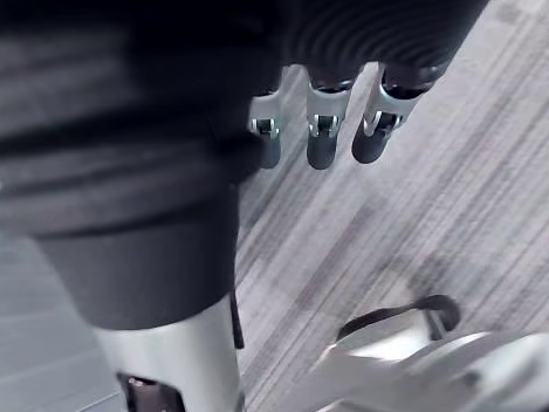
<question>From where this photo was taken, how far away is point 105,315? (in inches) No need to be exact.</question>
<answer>3 in</answer>
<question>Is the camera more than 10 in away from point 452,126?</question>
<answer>yes</answer>
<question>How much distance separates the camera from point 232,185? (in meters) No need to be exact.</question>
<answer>0.07 m</answer>
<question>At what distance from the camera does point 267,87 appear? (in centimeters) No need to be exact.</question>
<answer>6 cm</answer>
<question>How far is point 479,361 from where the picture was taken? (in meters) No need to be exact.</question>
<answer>0.11 m</answer>
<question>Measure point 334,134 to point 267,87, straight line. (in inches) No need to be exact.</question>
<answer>5 in</answer>
